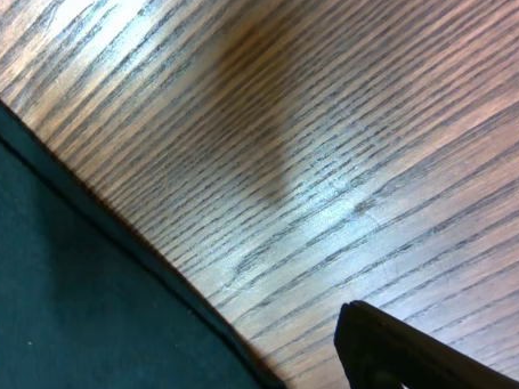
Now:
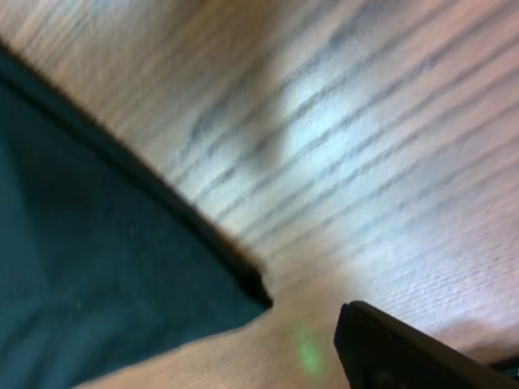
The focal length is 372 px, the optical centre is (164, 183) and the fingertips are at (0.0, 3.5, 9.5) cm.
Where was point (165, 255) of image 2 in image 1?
[203, 367]
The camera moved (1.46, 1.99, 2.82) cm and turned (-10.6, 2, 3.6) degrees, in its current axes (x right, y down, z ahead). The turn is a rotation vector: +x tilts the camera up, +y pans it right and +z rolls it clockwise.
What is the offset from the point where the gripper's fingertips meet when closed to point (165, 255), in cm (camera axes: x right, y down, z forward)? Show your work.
In image 1: (203, 367)
Lens distortion: small
Without the rotation = (203, 367) rotated by (10.6, -2, -3.6) degrees = (196, 285)
Shift in x = 196 - 165 = 31 px
Pixels from centre = 196 - 164 = 32 px
Depth = (focal length × move right - pixels from centre × move ahead) / shift = (372 × 1.46 - 32 × 2.82) / 31 = (543.12 - 90.24) / 31 = 452.88 / 31 = 14.6 cm
Right of the camera = (x - centre x) × depth / focal length = (165 - 164) × 14.6 / 372 = 0.0 cm
Down from the camera = (y - centre y) × depth / focal length = (255 - 183) × 14.6 / 372 = 2.8 cm
Offset = (right, down, depth) - fingertips = (0.0, 2.8, 14.6) - (0.0, 3.5, 9.5) = (0.0, -0.7, 5.1) cm
Is that point where the fingertips would close? no
